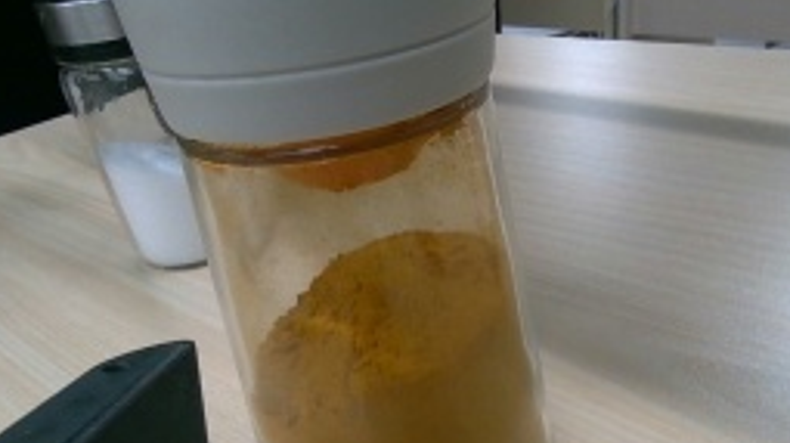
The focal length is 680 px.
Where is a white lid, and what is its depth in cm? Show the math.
Pixel: (308, 41)
Opposite edges: (134, 44), (491, 44)
Apparent size = 491 - 134 = 357 px
True size ≈ 6.0 cm
Depth = focal length × true size / apparent size = 680 × 6.0 / 357 = 11.4 cm
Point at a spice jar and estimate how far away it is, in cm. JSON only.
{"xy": [320, 88], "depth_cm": 10.8}
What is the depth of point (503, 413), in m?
0.152
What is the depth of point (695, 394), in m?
0.214
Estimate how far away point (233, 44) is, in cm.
10.4
